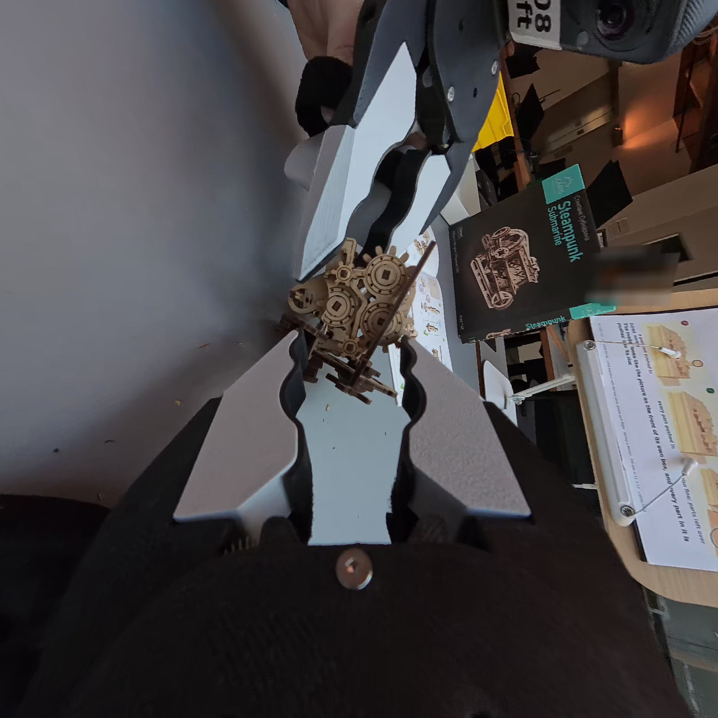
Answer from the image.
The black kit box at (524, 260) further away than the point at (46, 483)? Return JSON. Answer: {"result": true}
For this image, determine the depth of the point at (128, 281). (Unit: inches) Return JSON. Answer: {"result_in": 5.0}
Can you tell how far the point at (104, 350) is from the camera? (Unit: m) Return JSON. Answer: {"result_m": 0.117}
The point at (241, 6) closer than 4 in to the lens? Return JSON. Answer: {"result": false}
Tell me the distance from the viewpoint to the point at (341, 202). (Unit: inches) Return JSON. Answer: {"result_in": 5.1}
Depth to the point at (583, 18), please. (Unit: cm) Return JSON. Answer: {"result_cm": 12.2}
